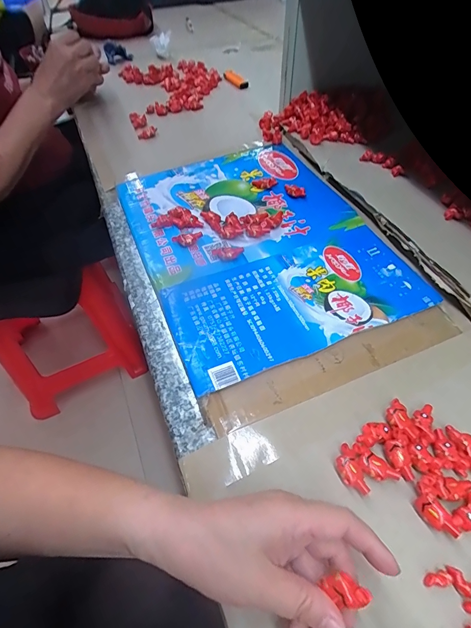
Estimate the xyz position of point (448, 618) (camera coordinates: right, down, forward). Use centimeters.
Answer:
(14.0, 19.9, 23.1)

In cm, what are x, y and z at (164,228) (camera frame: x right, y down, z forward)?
(-9.6, -11.6, 47.6)

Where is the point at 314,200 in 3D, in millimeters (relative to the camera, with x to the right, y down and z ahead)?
(114, -163, 506)

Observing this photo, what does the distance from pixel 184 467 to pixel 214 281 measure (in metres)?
0.21

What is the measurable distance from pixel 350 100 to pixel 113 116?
0.48 meters

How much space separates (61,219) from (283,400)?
0.66 m

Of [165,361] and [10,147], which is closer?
[165,361]

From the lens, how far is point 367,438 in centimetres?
29.4

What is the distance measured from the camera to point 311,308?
39.1 centimetres

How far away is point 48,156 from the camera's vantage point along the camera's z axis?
0.68 metres

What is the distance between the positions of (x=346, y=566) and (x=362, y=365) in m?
0.18

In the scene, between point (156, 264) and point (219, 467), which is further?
point (156, 264)

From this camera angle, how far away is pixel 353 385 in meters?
0.34

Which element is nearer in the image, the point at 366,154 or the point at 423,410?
the point at 423,410

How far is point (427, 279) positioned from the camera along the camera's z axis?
0.41 meters

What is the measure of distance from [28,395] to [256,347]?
101.2 cm

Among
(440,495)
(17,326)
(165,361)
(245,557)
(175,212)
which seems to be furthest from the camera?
(17,326)

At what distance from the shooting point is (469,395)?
32.6 cm

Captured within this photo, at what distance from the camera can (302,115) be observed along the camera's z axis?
605mm

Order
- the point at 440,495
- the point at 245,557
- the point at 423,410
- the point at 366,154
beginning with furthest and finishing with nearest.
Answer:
1. the point at 366,154
2. the point at 423,410
3. the point at 440,495
4. the point at 245,557

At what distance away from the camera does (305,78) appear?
2.053 ft

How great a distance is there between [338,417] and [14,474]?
26.3cm

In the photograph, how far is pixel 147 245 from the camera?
461 millimetres
